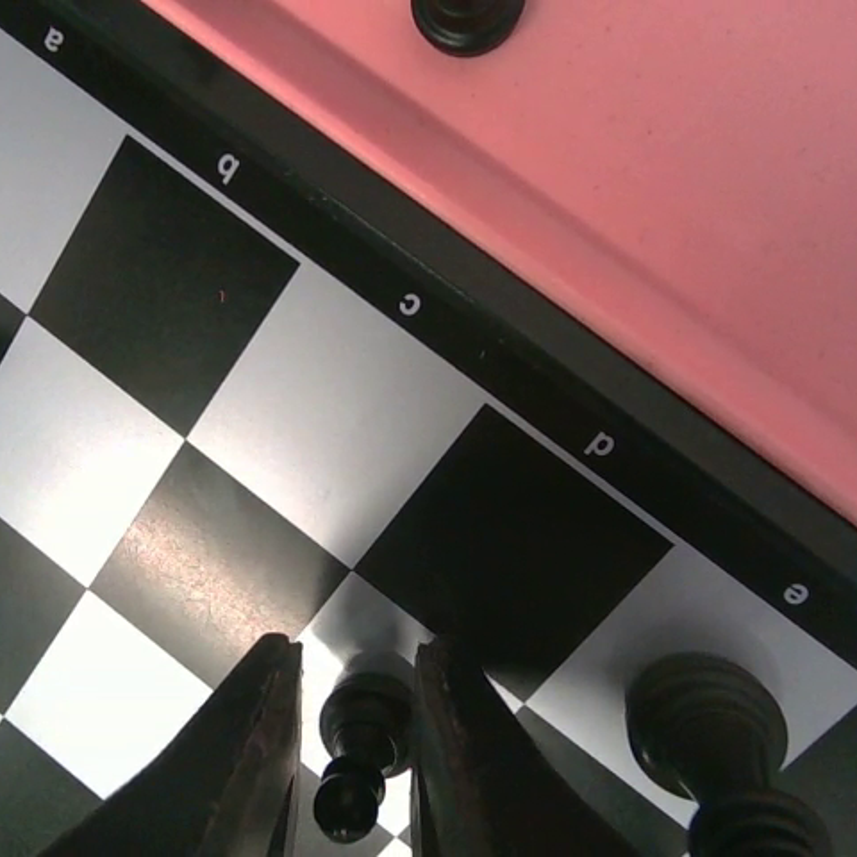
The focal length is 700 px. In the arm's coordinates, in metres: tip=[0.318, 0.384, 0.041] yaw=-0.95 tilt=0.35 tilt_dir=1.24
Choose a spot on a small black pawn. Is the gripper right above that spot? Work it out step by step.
Small black pawn: at (706, 723)
Going straight down, the gripper lands at: (377, 644)
Gap right in the image ≈ 0.043 m
Gap up in the image ≈ -0.001 m
Image right, in the arm's axes = (cos(yaw), sin(yaw)) = (cos(-0.95), sin(-0.95)) = (0.582, -0.813)
Image up, in the arm's axes = (-sin(yaw), cos(yaw)) = (0.813, 0.582)
Move = gap right · image right + gap up · image up = 0.043 · (0.582, -0.813) + (-0.001) · (0.813, 0.582) = (0.024, -0.036) m
New position = tip + move = (0.318, 0.384) + (0.024, -0.036) = (0.342, 0.348) m
Length of the move = √(0.024² + (-0.036)²) = 0.043 m
Lined up (within 0.02 m)? 0.043 ≥ 0.02, so no
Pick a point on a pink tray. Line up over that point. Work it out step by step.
Pink tray: at (698, 170)
Going straight down, the gripper lands at: (377, 644)
Gap right in the image ≈ 0.042 m
Gap up in the image ≈ 0.068 m
Image right, in the arm's axes = (cos(yaw), sin(yaw)) = (cos(-0.95), sin(-0.95)) = (0.582, -0.813)
Image up, in the arm's axes = (-sin(yaw), cos(yaw)) = (0.813, 0.582)
Move = gap right · image right + gap up · image up = 0.042 · (0.582, -0.813) + 0.068 · (0.813, 0.582) = (0.080, 0.005) m
New position = tip + move = (0.318, 0.384) + (0.080, 0.005) = (0.398, 0.389) m
Length of the move = √(0.080² + 0.005²) = 0.080 m
Already lined up (within 0.02 m)? 0.080 ≥ 0.02, so no
